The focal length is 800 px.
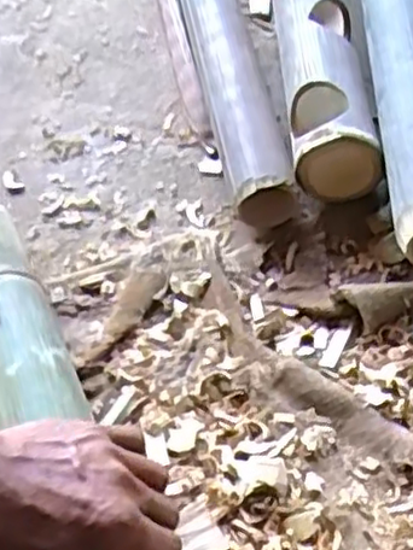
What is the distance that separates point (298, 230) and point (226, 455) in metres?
0.21

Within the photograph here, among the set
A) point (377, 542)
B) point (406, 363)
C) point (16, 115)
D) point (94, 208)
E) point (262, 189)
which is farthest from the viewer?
point (16, 115)

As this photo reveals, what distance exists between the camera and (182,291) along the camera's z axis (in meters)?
0.66

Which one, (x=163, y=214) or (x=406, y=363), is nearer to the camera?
(x=406, y=363)

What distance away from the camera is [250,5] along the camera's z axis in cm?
89.1

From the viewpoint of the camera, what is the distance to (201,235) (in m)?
0.70

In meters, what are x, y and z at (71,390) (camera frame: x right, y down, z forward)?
(-0.088, 0.076, 0.544)

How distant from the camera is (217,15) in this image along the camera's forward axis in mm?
806

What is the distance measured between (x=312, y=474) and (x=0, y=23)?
1.962 ft

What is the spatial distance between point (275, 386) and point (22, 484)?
0.21m

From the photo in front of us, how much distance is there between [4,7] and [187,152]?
0.30 m

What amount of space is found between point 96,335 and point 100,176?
0.559ft

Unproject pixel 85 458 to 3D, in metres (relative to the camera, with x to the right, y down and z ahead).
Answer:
(-0.068, 0.105, 0.468)

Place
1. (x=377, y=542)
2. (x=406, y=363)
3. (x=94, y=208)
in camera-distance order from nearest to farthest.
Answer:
(x=377, y=542) < (x=406, y=363) < (x=94, y=208)

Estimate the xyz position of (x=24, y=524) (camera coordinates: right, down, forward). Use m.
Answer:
(-0.095, 0.132, 0.435)

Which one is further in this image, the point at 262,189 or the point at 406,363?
the point at 262,189

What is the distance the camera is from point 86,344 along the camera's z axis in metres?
0.64

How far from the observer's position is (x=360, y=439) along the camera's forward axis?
22.33 inches

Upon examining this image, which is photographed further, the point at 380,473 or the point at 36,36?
the point at 36,36

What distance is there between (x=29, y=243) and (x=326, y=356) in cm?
27.8

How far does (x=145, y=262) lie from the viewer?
2.224 feet

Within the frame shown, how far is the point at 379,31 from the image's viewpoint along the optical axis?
2.398 ft

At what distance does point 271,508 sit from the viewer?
0.54 metres
